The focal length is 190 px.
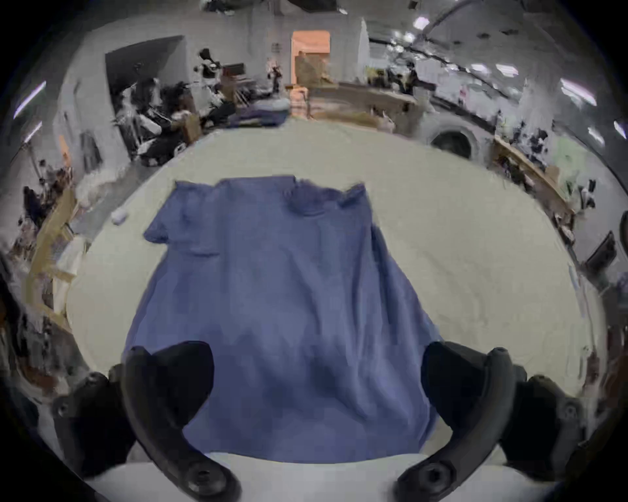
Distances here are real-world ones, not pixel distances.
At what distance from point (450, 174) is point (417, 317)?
0.631 metres

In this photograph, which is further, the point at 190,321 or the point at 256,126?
the point at 256,126

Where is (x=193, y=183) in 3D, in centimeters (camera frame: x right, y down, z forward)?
(-26.5, -14.9, 33.5)

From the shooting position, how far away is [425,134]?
3.240ft

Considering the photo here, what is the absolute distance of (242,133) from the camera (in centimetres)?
55.1

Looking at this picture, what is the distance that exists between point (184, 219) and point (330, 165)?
0.345 meters

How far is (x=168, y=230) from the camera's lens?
25.2cm

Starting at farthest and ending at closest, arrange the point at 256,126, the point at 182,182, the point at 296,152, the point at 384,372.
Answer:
the point at 256,126 → the point at 296,152 → the point at 182,182 → the point at 384,372

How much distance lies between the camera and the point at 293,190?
0.327 meters

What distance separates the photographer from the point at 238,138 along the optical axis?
1.690ft

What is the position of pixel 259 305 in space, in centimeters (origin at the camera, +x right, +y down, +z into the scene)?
(-6.4, 6.3, 20.5)

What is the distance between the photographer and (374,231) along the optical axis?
0.279 metres

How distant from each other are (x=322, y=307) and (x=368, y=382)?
0.100 m

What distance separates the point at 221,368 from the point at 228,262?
0.445 feet

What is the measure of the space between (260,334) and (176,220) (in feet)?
0.813

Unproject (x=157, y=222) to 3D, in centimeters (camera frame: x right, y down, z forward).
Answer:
(-29.2, -5.5, 26.3)

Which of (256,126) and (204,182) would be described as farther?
(256,126)

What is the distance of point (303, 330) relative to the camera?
193mm

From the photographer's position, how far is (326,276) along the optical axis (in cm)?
23.6

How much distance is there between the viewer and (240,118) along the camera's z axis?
62.0 centimetres

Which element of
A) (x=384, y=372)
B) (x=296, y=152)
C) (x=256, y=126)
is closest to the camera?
(x=384, y=372)

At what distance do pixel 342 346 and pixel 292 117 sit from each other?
3.003ft
